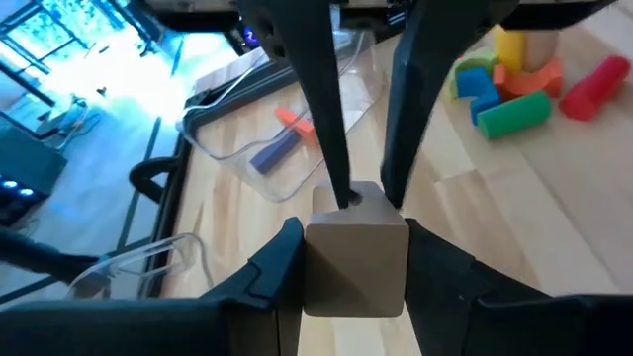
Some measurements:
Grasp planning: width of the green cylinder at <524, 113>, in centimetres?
2.9 cm
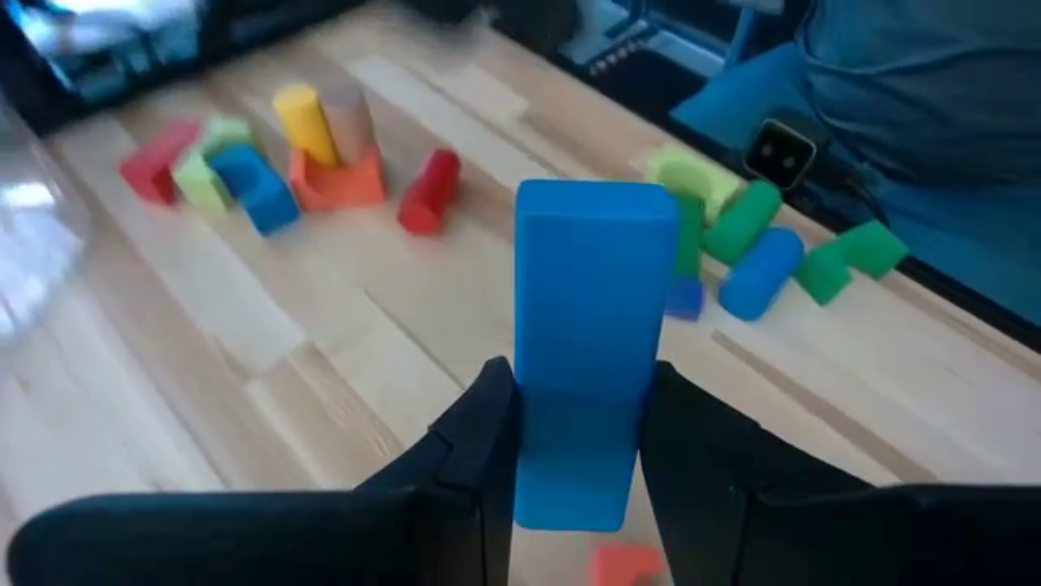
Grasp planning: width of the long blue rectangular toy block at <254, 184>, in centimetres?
3.1 cm
